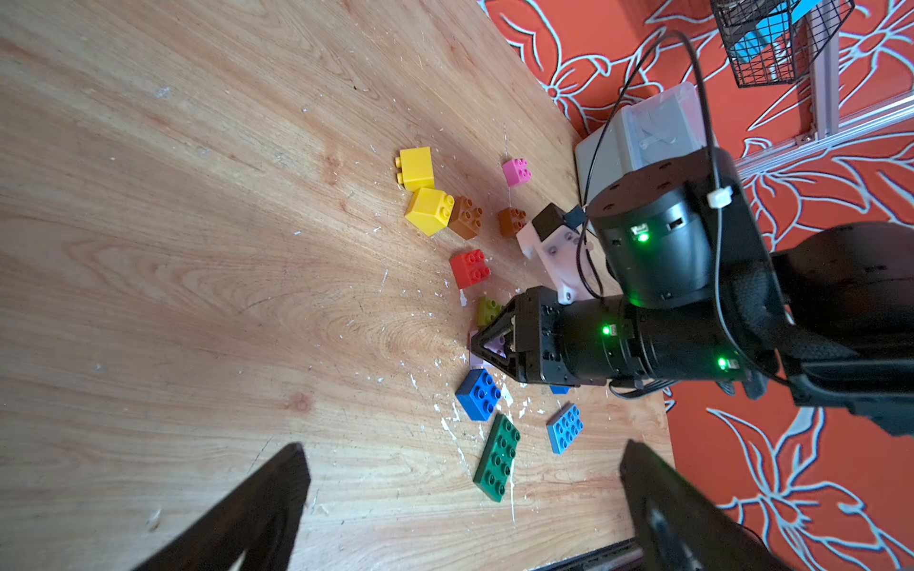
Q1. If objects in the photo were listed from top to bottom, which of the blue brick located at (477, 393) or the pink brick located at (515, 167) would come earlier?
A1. the pink brick

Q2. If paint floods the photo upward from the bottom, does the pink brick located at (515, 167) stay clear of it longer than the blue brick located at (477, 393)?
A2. yes

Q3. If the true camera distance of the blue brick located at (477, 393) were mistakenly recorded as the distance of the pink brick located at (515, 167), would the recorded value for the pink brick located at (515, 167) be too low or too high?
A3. too low

